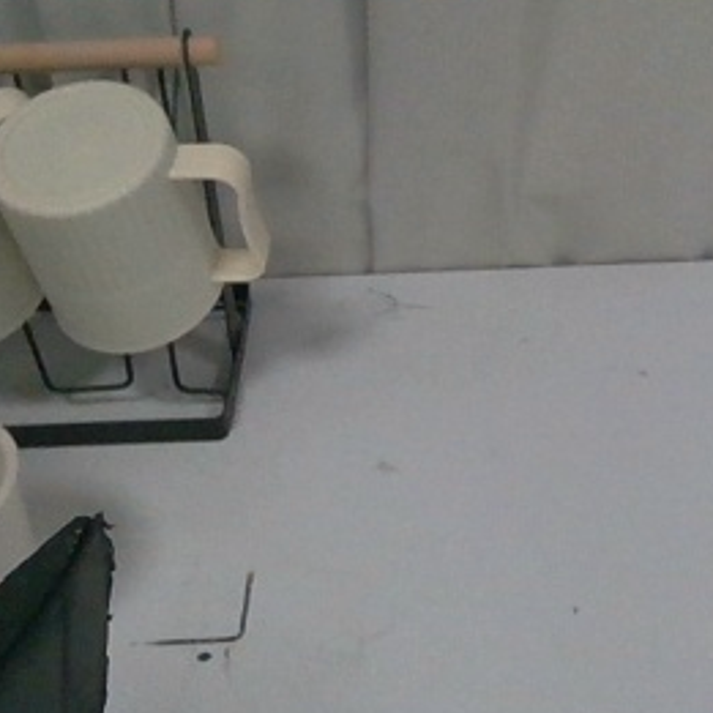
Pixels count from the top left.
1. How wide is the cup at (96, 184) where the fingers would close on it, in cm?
Roughly 9.5 centimeters.
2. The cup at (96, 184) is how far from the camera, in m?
Its depth is about 0.419 meters.
